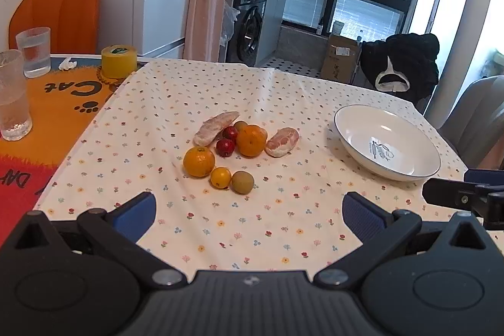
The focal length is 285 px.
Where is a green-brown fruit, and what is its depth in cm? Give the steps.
Position in the image: (243, 182)
Endpoints: (231, 179), (253, 186)
Size in the image = sqrt((253 - 231)^2 + (186 - 179)^2) = 23 px
True size ≈ 2.8 cm
Distance = focal length * true size / size in the image = 285 * 2.8 / 23 = 34.7 cm
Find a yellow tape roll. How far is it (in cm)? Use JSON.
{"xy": [119, 61], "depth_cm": 52.8}
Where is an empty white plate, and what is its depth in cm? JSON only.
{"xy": [368, 131], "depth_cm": 50.0}
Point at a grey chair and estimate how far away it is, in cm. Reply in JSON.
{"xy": [489, 112], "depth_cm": 93.0}
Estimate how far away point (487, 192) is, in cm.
13.4
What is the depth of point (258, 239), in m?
0.286
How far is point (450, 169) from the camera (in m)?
0.454
